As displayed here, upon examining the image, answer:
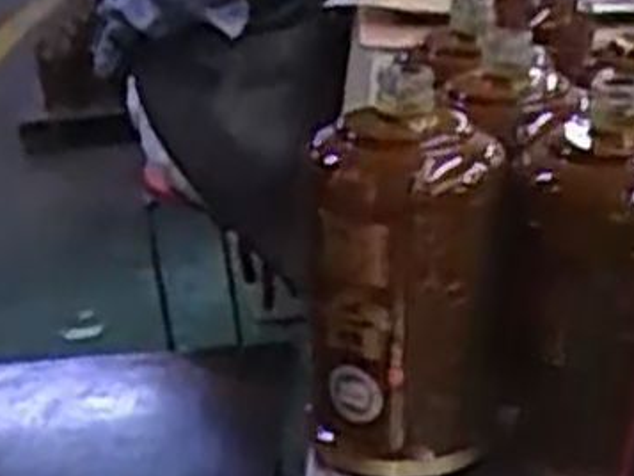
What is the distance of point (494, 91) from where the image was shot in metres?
0.678

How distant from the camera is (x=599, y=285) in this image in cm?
58.1

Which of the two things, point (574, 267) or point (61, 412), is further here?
point (61, 412)

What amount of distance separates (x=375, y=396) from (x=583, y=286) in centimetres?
10.7

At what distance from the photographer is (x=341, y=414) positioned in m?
0.642

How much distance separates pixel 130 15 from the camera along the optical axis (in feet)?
5.625

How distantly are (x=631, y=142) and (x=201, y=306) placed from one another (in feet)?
6.649

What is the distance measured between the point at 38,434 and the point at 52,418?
30 mm

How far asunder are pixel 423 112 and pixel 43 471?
1143 mm

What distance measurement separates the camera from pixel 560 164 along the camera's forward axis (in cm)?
59.8

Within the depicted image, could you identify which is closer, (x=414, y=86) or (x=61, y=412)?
(x=414, y=86)

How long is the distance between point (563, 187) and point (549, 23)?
32.7 cm

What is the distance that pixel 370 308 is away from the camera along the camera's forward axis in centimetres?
60.9

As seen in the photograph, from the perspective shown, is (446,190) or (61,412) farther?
(61,412)

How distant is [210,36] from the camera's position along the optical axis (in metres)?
1.651

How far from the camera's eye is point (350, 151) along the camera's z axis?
60.4 centimetres

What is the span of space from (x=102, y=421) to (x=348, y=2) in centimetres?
56.9

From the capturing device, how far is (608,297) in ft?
1.905

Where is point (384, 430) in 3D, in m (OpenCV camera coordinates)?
(0.031, 0.087, 0.626)

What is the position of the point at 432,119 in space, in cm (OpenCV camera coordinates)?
(5.0, -5.1, 60.3)

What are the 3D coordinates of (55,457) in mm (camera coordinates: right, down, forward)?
(-305, 257, 1648)
